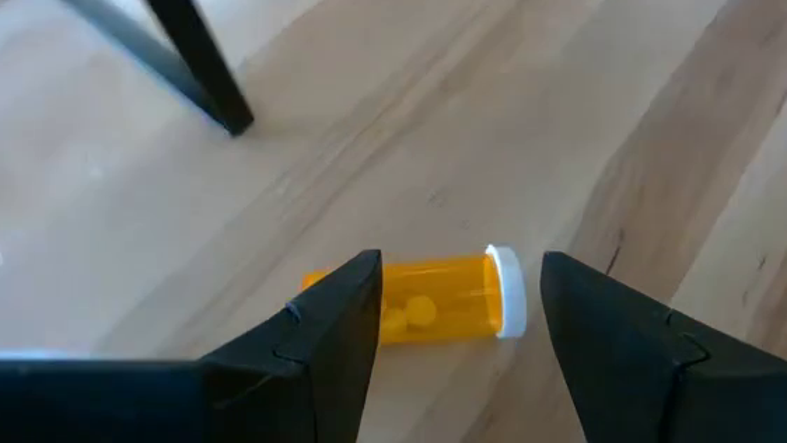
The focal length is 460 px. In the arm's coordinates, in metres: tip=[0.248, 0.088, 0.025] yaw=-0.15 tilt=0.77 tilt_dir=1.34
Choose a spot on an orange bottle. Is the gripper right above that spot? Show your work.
Orange bottle: pixel (451, 297)
Where the gripper would land: (459, 290)
Gap right in the picture ≈ -0.002 m
Gap up in the picture ≈ -0.001 m
Picture right, in the arm's axes = (cos(yaw), sin(yaw)) = (cos(-0.15), sin(-0.15)) = (0.989, -0.149)
Picture up, in the arm's axes = (-sin(yaw), cos(yaw)) = (0.149, 0.989)
Move = gap right × picture right + gap up × picture up = -0.002 × (0.989, -0.149) + (-0.001) × (0.149, 0.989) = (-0.002, -0.001) m
New position = tip + move = (0.248, 0.088) + (-0.002, -0.001) = (0.246, 0.087) m
Distance to move = √((-0.002)² + (-0.001)²) = 0.002 m
Lined up (within 0.02 m)? 0.002 < 0.02, so yes
